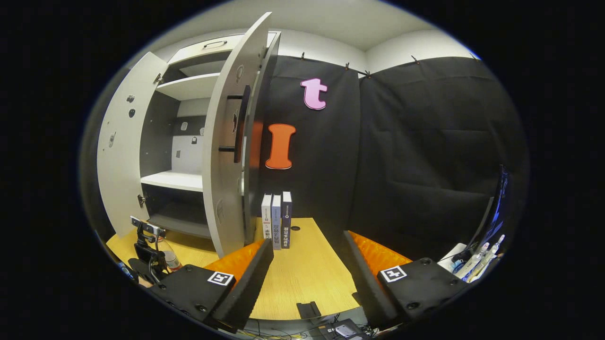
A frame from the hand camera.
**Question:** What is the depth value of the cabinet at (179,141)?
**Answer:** The depth is 55.1 cm.

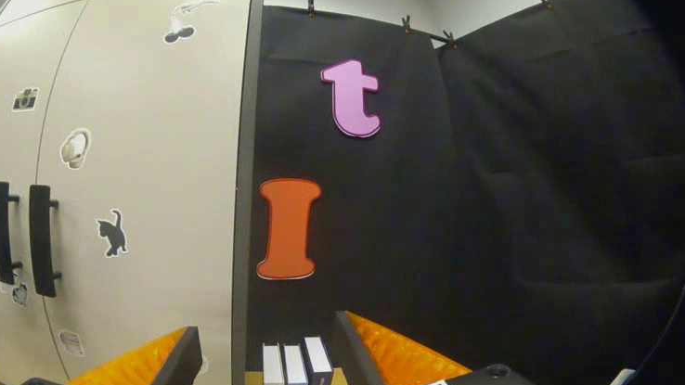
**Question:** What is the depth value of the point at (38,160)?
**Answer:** The depth is 20.4 cm.

